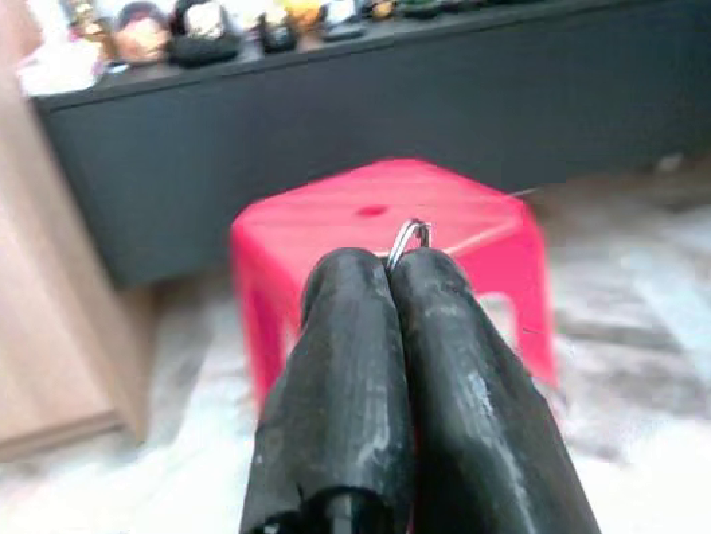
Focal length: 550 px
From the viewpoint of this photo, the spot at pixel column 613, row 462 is 0.817 m away.
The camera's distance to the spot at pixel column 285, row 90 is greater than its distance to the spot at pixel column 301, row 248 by 0.346 m.
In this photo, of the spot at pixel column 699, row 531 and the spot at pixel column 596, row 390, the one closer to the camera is the spot at pixel column 699, row 531.
